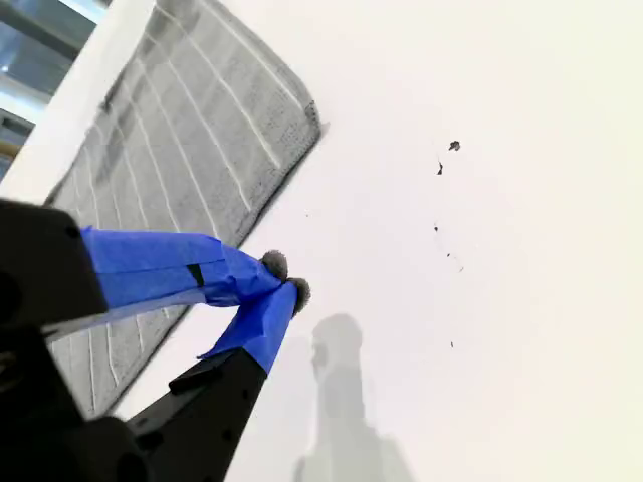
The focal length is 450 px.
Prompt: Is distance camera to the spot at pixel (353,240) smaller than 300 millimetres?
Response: Yes

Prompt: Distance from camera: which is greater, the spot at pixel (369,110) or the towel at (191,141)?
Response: The towel at (191,141), I'd say.

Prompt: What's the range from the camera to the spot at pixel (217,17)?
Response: I'd say 320 millimetres.

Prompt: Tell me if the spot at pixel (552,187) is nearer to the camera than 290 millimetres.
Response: Yes

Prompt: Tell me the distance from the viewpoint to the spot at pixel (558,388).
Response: Depth: 108 millimetres.

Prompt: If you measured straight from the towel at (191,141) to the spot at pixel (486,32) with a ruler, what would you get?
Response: Around 194 millimetres, point to point.

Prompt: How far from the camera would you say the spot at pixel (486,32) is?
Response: Roughly 156 millimetres.

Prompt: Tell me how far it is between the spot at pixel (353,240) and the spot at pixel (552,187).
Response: About 70 millimetres apart.

